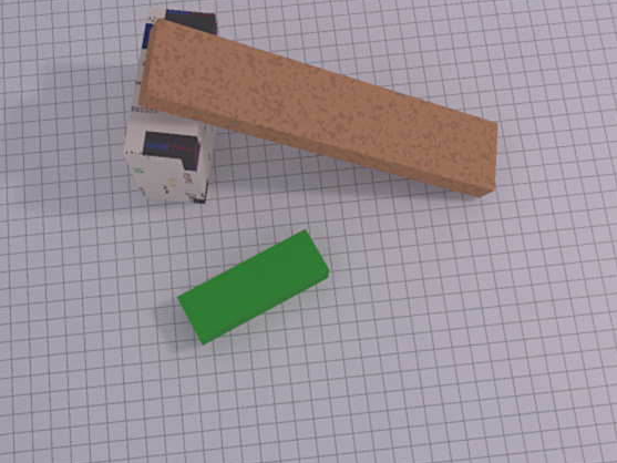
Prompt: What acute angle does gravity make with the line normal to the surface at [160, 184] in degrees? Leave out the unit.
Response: 90

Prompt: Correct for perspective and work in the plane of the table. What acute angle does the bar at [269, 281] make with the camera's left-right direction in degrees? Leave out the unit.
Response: 29

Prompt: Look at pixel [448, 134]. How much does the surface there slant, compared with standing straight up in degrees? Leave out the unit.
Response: 67

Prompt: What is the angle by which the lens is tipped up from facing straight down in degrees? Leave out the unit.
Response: 17

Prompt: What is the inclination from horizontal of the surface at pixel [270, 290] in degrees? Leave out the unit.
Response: 0

